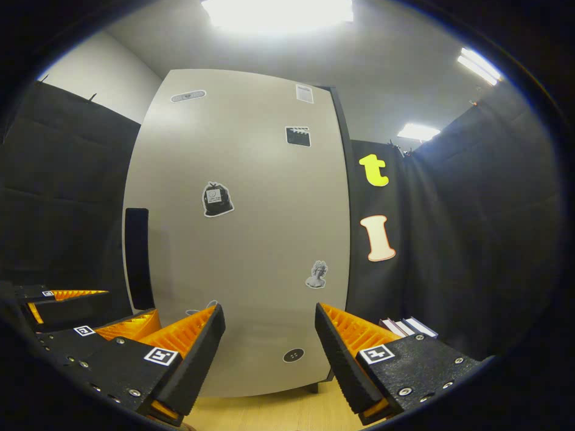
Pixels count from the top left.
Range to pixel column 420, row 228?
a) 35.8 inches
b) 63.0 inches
a) 35.8 inches
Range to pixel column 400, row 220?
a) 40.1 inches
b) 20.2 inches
a) 40.1 inches
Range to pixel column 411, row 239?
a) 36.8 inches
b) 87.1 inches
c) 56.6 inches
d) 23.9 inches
a) 36.8 inches
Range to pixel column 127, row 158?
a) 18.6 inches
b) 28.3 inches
b) 28.3 inches
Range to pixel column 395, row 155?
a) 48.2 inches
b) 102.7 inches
a) 48.2 inches
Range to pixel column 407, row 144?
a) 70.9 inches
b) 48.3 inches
b) 48.3 inches
